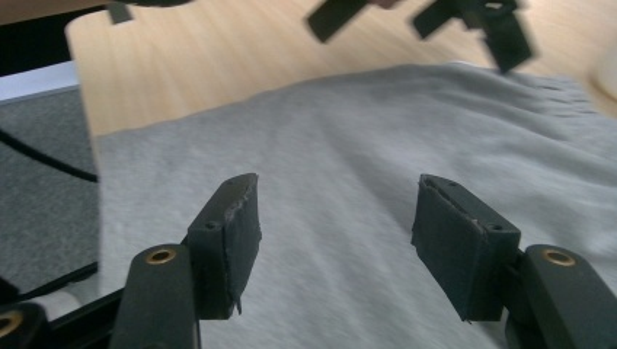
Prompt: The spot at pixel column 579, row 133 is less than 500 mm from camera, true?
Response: yes

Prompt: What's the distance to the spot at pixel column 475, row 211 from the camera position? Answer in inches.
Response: 3.0 in

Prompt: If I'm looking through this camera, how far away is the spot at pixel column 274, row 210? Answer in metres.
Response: 0.199 m

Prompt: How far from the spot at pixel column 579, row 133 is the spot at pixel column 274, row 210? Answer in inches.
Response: 9.2 in

